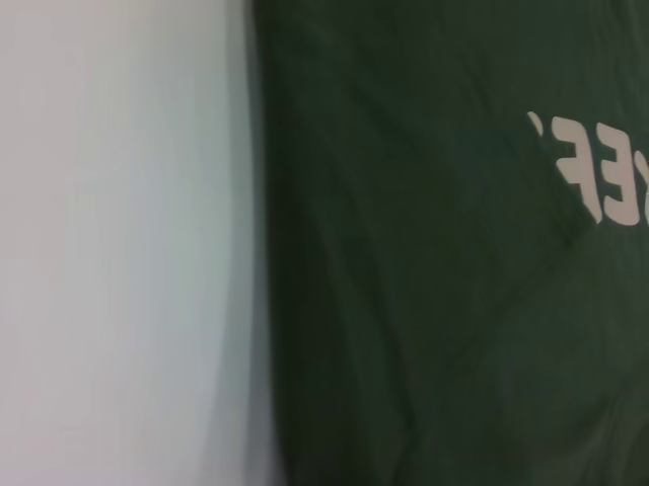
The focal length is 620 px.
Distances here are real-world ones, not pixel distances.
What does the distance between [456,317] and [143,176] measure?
0.410ft

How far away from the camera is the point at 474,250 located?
243 mm

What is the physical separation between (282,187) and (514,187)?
118 mm

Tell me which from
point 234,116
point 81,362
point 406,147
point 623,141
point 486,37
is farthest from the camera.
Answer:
point 623,141

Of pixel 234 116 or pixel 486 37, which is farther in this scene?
pixel 486 37

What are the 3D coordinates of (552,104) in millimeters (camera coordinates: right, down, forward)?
(111, -67, 296)

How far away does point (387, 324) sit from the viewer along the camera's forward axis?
208 mm

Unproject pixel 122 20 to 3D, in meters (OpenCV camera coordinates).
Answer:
(-0.055, -0.064, 0.175)

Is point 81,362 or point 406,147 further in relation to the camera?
point 406,147

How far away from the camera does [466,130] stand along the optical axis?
25.4cm

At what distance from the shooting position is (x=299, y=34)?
0.209m

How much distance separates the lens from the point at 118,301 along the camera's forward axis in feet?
0.531

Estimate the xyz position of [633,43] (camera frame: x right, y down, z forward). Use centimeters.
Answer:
(18.0, -11.6, 35.5)

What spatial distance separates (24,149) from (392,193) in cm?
12.0

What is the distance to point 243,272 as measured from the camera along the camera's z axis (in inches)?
7.30

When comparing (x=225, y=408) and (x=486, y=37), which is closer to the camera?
(x=225, y=408)

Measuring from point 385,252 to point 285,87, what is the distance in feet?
0.214

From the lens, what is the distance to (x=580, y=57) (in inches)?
12.51

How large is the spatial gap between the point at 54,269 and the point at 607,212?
0.262 metres

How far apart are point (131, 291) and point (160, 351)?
0.018 metres

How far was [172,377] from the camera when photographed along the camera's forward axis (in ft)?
0.548

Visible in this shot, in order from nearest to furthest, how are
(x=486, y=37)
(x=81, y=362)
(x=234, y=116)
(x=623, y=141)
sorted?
(x=81, y=362), (x=234, y=116), (x=486, y=37), (x=623, y=141)

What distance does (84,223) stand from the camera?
0.525ft
